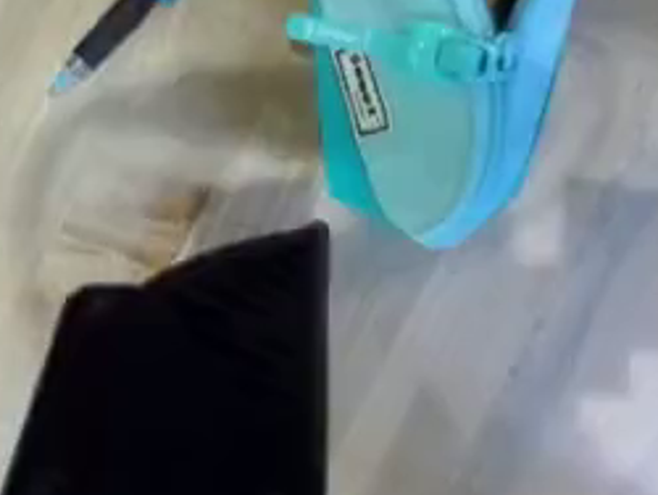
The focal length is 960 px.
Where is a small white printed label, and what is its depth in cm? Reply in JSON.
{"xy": [372, 122], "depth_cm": 33.5}
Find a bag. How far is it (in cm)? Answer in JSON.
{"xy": [435, 77], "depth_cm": 30.2}
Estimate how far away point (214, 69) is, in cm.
37.9
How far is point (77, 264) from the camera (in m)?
0.377
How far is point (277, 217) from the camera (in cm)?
37.9
